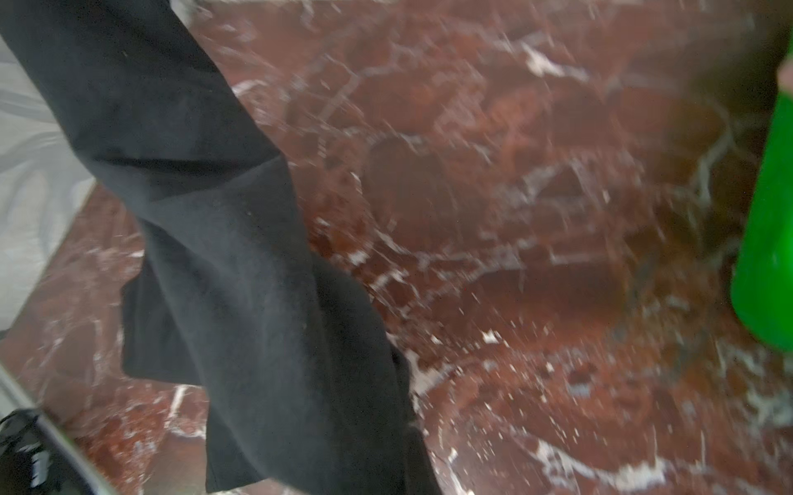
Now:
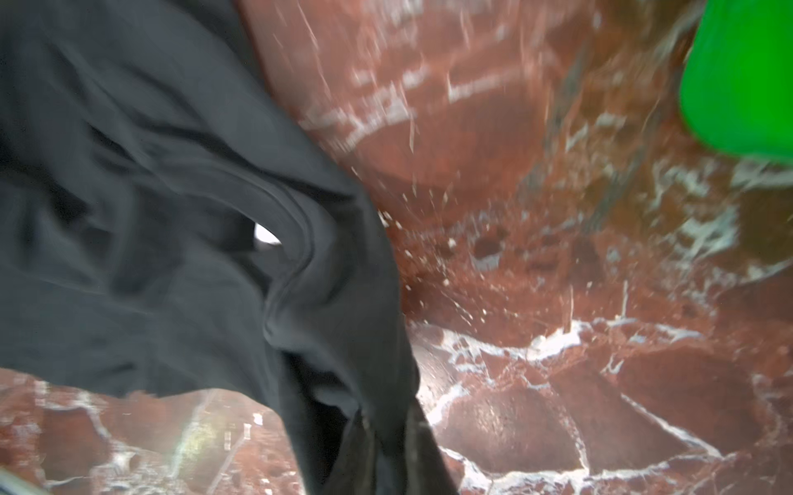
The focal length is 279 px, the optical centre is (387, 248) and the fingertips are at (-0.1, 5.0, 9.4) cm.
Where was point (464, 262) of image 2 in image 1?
[559, 386]
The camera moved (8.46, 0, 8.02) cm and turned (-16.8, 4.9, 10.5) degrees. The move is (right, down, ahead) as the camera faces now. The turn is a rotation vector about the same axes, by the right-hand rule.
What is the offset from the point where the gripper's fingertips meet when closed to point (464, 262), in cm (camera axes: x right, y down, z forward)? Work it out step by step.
Same point in image 1: (559, 386)
Lens distortion: small
Without the rotation = (559, 386) rotated by (16.8, -4.9, -10.5) degrees = (529, 265)
Shift in x = 529 - 464 = 65 px
Pixels from centre = 529 - 387 = 142 px
Depth = (focal length * move right - pixels from centre * move ahead) / shift = (279 * 8.46 - 142 * 8.02) / 65 = (2360.34 - 1138.84) / 65 = 1221.5 / 65 = 18.8 cm
Right of the camera = (x - centre x) * depth / focal length = (464 - 387) * 18.8 / 279 = 5.2 cm
Down from the camera = (y - centre y) * depth / focal length = (262 - 248) * 18.8 / 279 = 0.9 cm
From the fingertips = (right, down, depth) - fingertips = (5.2, 0.9, 18.8) - (-0.1, 5.0, 9.4) = (5.3, -4.1, 9.4) cm
Between the fingers? no
